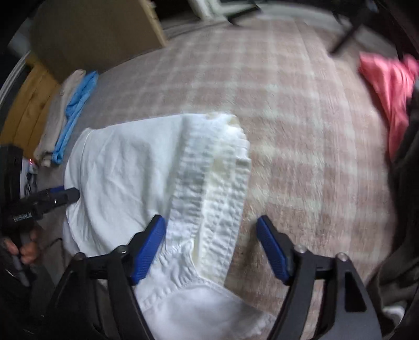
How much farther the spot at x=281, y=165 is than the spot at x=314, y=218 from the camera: 2.3 centimetres.
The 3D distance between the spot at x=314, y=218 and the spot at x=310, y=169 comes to 4.5 centimetres.
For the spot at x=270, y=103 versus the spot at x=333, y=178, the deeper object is the spot at x=270, y=103.
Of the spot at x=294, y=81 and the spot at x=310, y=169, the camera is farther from the spot at x=294, y=81.
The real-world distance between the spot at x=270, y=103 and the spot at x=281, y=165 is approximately 7.4 centimetres.
